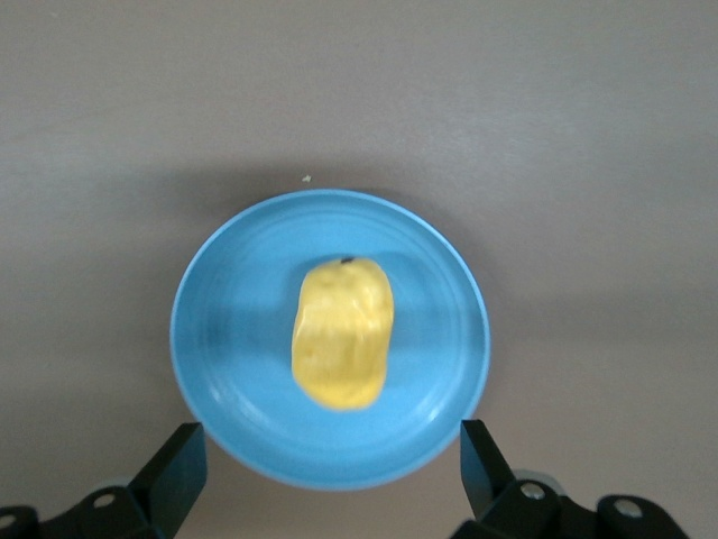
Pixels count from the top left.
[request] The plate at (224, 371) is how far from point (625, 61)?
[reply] 30.7 cm
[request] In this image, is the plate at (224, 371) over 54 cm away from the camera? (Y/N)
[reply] N
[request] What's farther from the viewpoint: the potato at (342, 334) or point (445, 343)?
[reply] point (445, 343)
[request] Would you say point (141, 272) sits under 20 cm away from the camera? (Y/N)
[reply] N
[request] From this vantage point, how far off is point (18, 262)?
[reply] 28.9 cm
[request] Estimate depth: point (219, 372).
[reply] 28.7 cm
